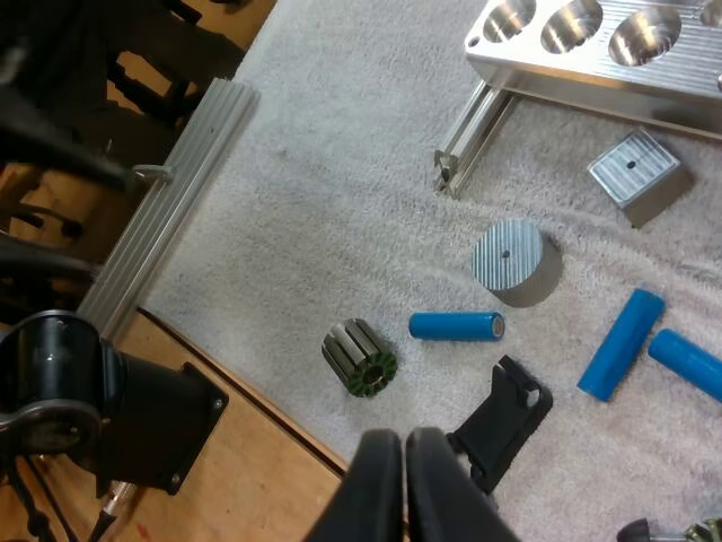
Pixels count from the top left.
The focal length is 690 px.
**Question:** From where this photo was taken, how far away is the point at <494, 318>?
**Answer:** I'd say 43 centimetres.

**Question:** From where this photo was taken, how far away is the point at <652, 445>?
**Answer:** I'd say 36 centimetres.

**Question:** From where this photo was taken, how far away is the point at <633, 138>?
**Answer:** I'd say 41 centimetres.

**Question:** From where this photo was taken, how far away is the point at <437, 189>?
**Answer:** I'd say 53 centimetres.

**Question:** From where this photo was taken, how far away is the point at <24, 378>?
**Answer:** I'd say 43 centimetres.

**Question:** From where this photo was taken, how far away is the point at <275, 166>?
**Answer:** I'd say 68 centimetres.

